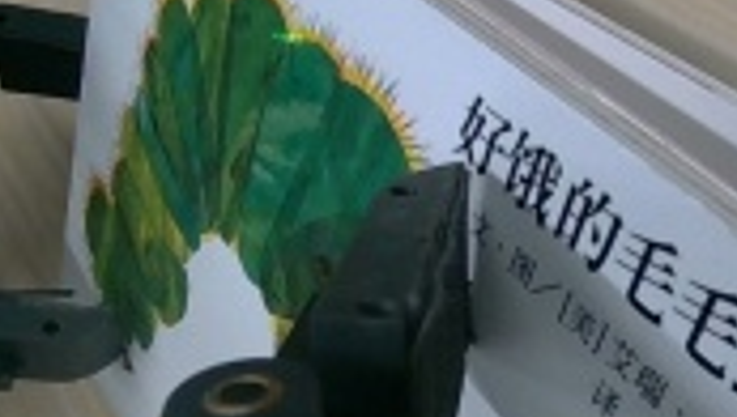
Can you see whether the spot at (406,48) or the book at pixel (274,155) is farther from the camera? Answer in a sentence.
Of the spot at (406,48) and the book at pixel (274,155), the one with the larger depth is the book at pixel (274,155).

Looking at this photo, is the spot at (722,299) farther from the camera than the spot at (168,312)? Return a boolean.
False

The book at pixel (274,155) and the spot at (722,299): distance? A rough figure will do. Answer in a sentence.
The spot at (722,299) lies at a distance from the book at pixel (274,155) of about 10 cm.

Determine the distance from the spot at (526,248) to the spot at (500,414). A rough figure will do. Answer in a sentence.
Between the spot at (526,248) and the spot at (500,414), the distance is 2 cm.

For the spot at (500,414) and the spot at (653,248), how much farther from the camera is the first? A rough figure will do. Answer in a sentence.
Taking the spot at (653,248) as the reference, the spot at (500,414) is farther away by 2 cm.

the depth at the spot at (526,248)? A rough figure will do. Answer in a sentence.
The camera is separated from the spot at (526,248) by 10 cm.

